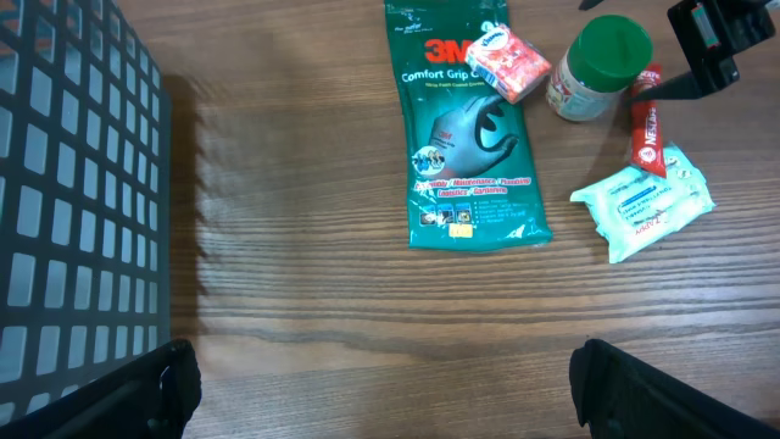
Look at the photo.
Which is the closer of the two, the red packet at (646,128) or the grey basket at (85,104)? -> The grey basket
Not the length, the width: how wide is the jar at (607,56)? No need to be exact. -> ~6 cm
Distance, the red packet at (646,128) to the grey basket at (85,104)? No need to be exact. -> ~47 cm
